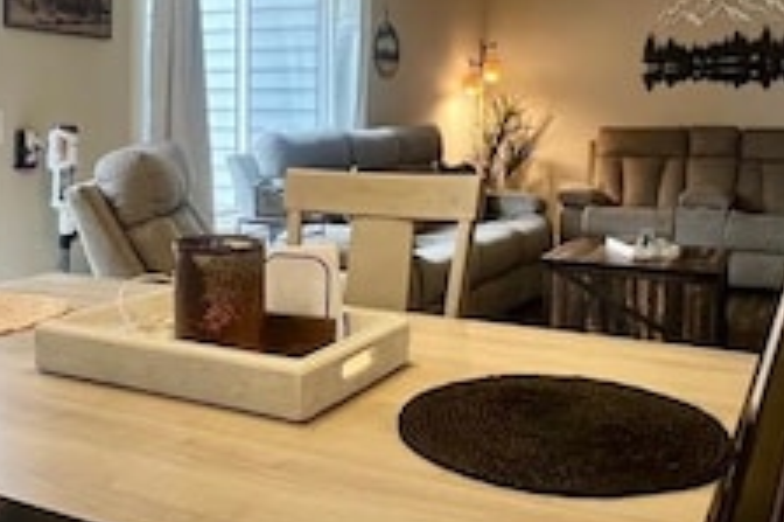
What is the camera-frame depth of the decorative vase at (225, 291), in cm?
133.8
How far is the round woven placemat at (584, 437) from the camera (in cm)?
114.8
